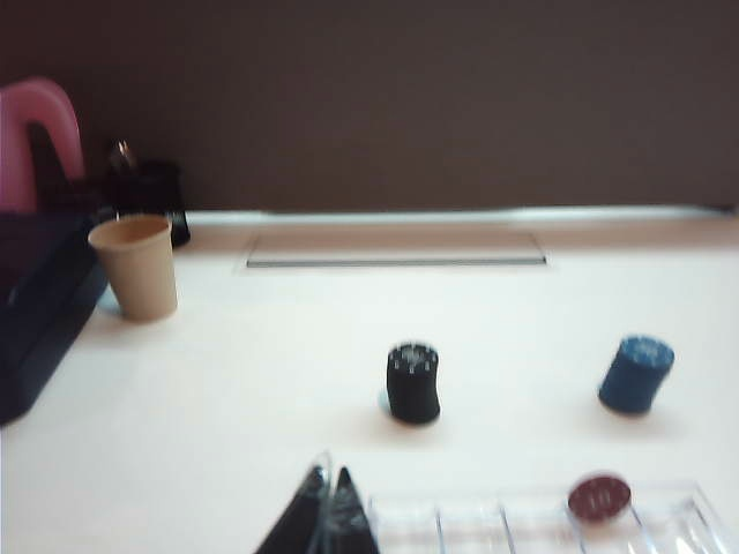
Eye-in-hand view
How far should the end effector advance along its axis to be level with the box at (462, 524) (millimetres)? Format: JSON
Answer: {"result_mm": 147}
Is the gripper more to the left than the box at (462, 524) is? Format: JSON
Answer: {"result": true}
